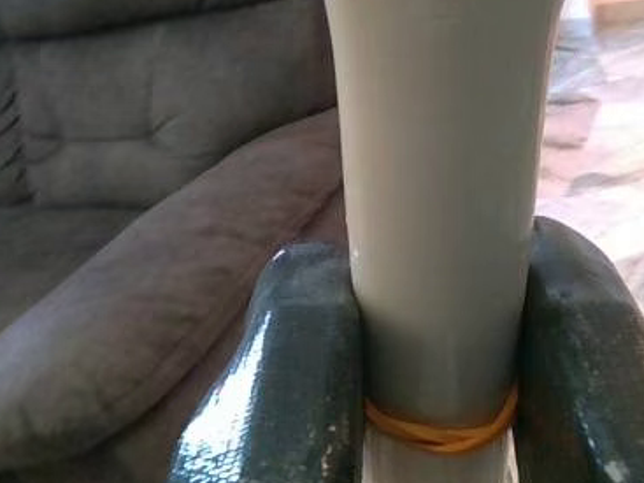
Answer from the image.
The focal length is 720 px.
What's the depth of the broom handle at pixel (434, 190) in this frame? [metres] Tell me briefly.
Close to 0.070 m.
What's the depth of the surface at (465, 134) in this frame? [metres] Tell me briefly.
Close to 0.067 m.
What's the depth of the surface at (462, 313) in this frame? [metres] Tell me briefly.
Close to 0.075 m.
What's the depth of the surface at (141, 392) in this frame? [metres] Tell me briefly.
Close to 0.741 m.
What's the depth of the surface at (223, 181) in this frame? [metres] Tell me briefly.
Close to 0.933 m.
